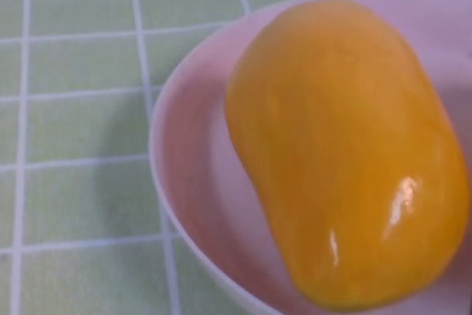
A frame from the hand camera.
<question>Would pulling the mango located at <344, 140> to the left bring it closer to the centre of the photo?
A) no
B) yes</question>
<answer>B</answer>
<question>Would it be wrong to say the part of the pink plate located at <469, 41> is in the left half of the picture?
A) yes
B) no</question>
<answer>A</answer>
